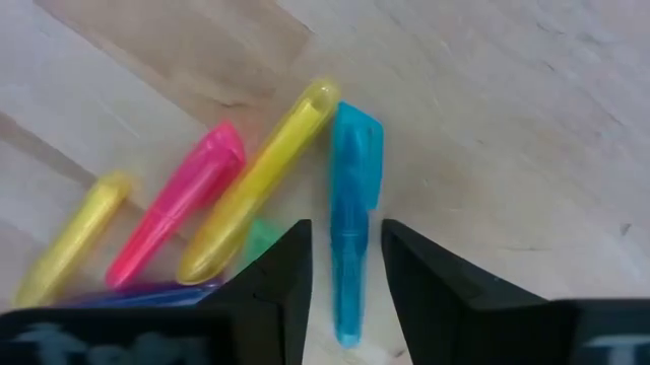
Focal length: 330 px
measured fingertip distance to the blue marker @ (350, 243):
0.3 inches
